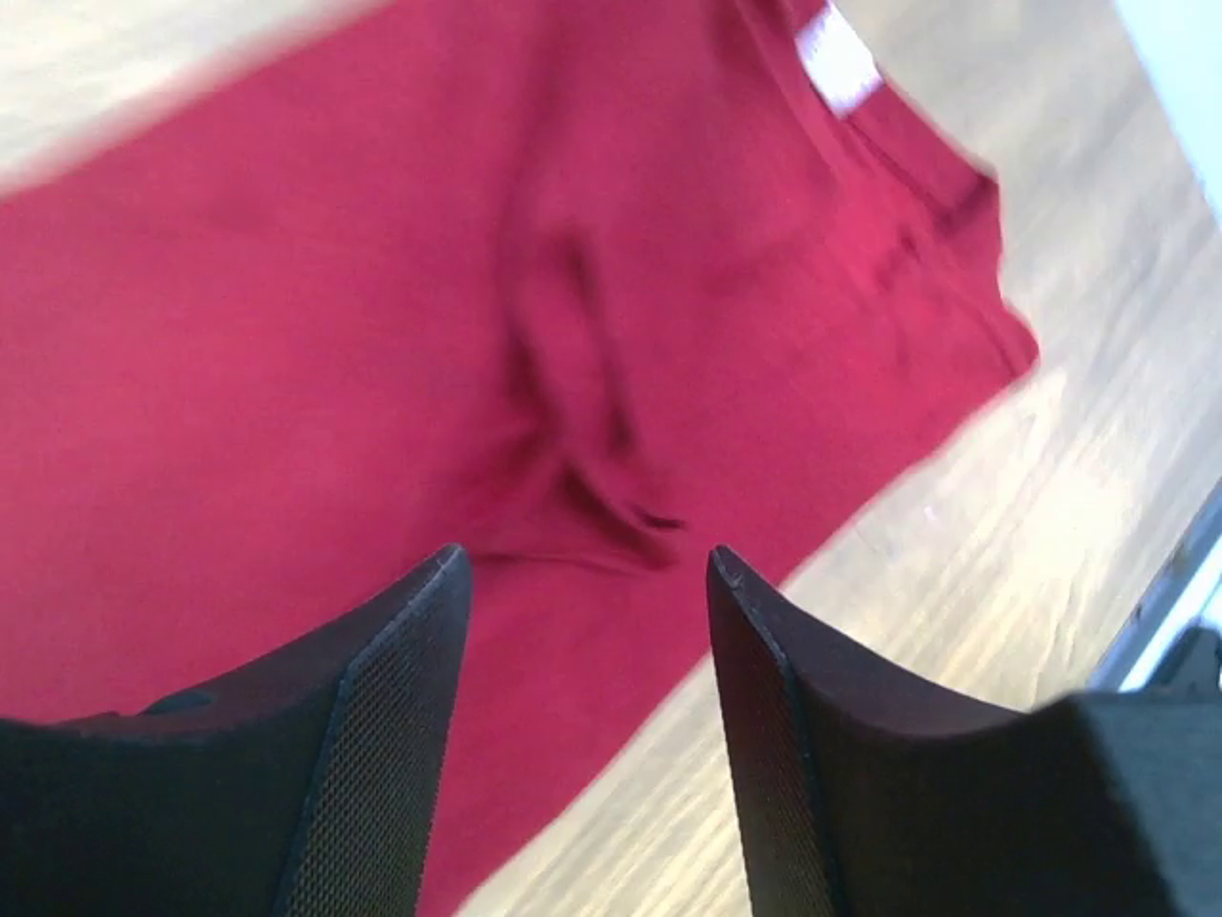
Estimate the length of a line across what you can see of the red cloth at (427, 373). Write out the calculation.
Real span ≈ 22.6 cm
Opposite edges: (181, 112), (696, 657)
Span in pixels = √((696 - 181)² + (657 - 112)²) = 750 px
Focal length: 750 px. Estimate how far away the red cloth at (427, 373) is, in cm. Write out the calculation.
Distance = focal length · real span / span in pixels = 750 · 22.6 / 750 = 22.6 cm
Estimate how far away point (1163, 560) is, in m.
0.373
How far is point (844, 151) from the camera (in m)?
0.293
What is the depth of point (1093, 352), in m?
0.357
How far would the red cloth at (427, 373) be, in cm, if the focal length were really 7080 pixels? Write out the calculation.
Distance = focal length · real span / span in pixels = 7080 · 22.6 / 750 = 213.3 cm
